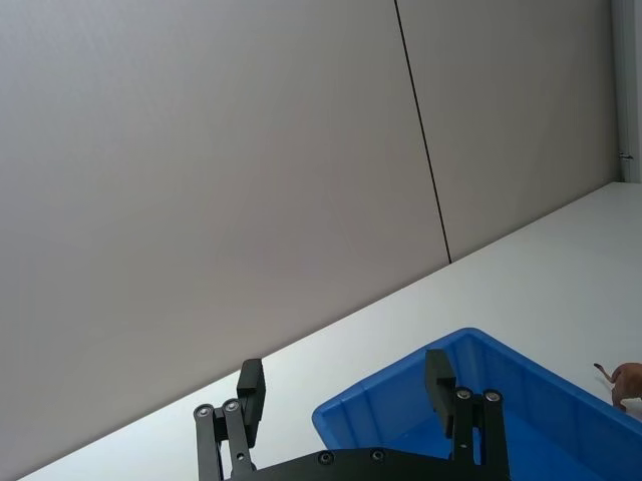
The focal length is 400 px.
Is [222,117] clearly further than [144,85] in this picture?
Yes

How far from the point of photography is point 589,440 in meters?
0.278

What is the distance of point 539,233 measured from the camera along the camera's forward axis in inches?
26.65

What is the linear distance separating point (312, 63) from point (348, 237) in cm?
25.1

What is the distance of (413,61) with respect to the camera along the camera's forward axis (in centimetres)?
58.5

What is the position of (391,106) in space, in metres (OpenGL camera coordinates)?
(0.102, 0.190, -0.586)

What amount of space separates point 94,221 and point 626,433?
530 millimetres

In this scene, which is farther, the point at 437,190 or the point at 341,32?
the point at 437,190

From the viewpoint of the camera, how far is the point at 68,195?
1.481 ft

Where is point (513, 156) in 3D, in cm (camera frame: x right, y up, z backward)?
(33.3, 13.6, -68.8)

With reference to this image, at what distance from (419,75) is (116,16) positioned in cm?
40.7

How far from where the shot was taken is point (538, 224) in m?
0.711

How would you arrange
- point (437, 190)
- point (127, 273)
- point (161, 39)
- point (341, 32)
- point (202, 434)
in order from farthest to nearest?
1. point (437, 190)
2. point (341, 32)
3. point (127, 273)
4. point (161, 39)
5. point (202, 434)

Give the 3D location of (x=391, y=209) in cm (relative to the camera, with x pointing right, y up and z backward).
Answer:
(10.8, 3.8, -61.9)

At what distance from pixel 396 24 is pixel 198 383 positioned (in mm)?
582

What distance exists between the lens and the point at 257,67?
0.505 metres

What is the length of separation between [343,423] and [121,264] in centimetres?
32.7

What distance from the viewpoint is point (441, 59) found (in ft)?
1.973

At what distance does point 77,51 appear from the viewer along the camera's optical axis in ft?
1.414

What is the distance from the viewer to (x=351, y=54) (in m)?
0.548

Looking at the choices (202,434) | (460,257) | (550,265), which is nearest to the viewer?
(202,434)

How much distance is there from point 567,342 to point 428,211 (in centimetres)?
28.4

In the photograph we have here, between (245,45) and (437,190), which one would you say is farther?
(437,190)
